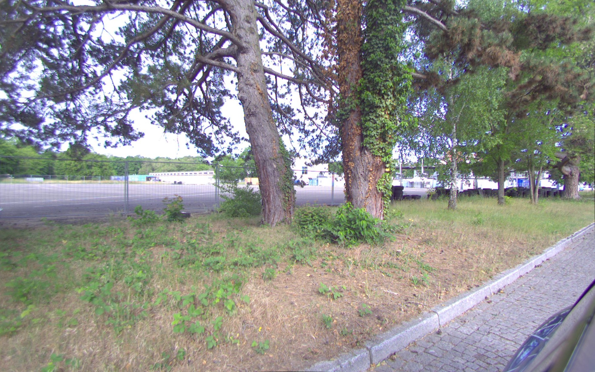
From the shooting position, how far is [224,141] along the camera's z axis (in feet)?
44.9

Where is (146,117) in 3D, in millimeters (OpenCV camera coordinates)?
(-6868, -2940, 14380)

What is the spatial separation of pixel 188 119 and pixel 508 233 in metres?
11.9

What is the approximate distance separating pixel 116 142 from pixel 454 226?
11889 mm

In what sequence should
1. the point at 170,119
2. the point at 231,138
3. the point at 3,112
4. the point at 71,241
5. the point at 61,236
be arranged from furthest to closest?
the point at 231,138
the point at 170,119
the point at 3,112
the point at 61,236
the point at 71,241

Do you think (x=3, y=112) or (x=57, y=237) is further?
(x=3, y=112)

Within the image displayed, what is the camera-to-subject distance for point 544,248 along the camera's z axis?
278 inches

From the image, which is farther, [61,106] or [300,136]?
[300,136]

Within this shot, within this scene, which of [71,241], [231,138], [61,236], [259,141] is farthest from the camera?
[231,138]

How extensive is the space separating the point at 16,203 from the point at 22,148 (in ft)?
25.7

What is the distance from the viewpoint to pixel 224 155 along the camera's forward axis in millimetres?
15823

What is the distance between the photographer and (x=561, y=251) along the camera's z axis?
7408mm

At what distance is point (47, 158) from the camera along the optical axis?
994 centimetres

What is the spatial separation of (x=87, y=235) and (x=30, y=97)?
604 cm

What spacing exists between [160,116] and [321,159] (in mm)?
8008

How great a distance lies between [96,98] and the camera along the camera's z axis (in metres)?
10.1

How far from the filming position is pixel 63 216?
1086 cm

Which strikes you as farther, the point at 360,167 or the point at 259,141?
the point at 259,141

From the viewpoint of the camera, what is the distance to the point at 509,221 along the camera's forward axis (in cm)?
883

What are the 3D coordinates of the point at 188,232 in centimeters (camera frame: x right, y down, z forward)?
(-226, 104, 661)

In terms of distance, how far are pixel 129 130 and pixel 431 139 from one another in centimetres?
1414

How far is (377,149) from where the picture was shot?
6.05 meters

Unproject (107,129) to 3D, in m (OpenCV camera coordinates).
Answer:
(-6.75, -1.85, 11.13)
